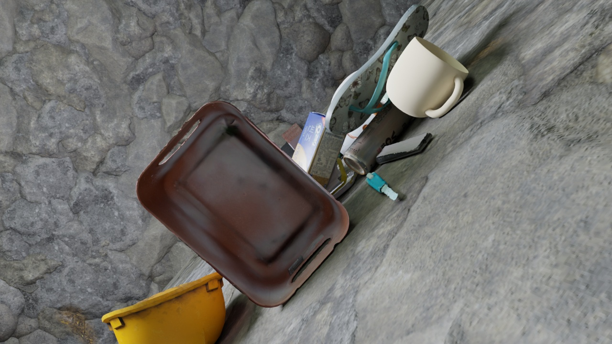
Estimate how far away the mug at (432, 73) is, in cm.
66.3
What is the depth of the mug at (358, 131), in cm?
85.8
